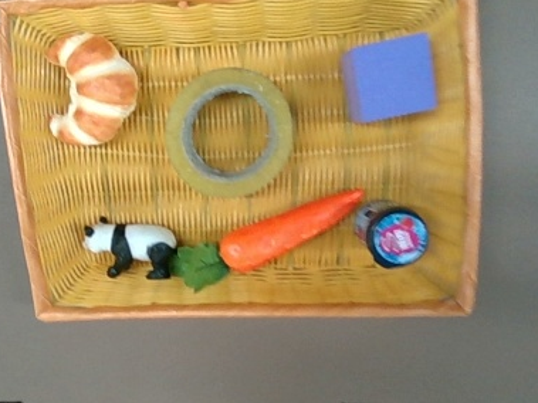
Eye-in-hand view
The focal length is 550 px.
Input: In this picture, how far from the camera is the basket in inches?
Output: 19.2 inches
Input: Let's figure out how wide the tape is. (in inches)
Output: 4.3 inches
